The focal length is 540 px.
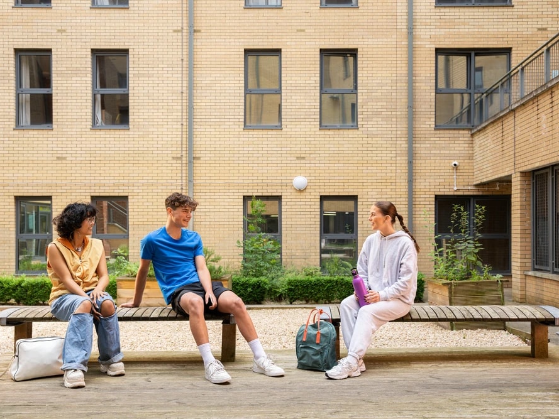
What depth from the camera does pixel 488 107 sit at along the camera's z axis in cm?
1260

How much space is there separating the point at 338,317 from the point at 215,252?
7.78 m

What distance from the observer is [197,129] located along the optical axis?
1292 cm

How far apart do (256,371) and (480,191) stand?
9.50 m

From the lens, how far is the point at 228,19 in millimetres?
12985

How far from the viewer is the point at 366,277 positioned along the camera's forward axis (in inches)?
213

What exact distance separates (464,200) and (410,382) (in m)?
9.19

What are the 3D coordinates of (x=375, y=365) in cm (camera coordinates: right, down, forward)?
(94, 153, 534)

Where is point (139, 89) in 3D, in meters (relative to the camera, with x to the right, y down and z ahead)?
(-3.32, -2.85, 12.92)

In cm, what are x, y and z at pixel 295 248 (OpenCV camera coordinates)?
(37, 92, 1287)

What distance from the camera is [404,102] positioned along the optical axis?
1299 centimetres

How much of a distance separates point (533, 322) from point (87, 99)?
10.9m

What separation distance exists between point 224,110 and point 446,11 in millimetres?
5808

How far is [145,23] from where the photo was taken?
12.9 metres

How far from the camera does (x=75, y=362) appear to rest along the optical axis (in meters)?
4.69

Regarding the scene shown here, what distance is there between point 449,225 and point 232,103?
19.5ft

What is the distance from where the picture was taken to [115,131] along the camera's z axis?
42.2 feet

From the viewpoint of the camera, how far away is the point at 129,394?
4.45 m
